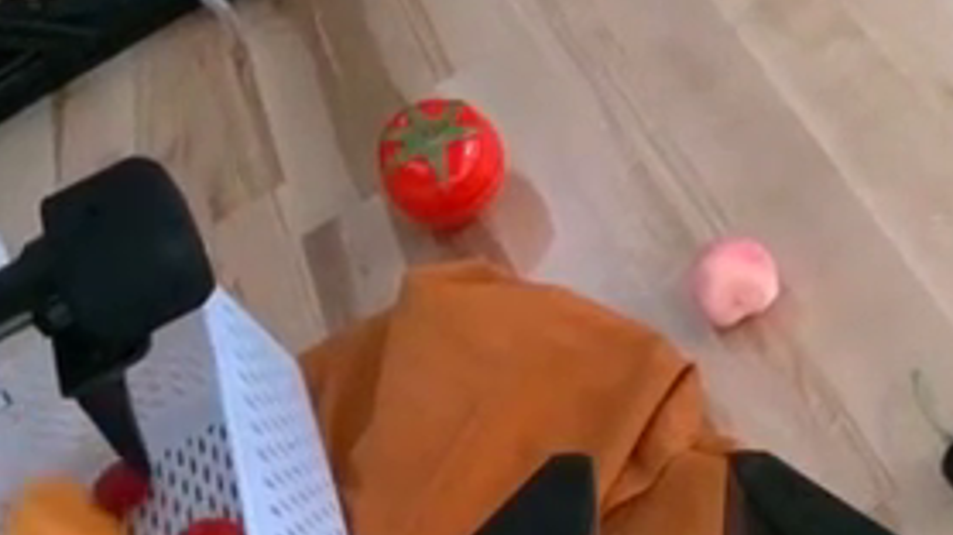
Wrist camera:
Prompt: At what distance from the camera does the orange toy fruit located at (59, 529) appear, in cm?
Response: 42.8 cm from the camera.

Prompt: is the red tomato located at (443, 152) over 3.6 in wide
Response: nope

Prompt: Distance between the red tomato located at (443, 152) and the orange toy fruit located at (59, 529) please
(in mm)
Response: Straight line: 213 mm.

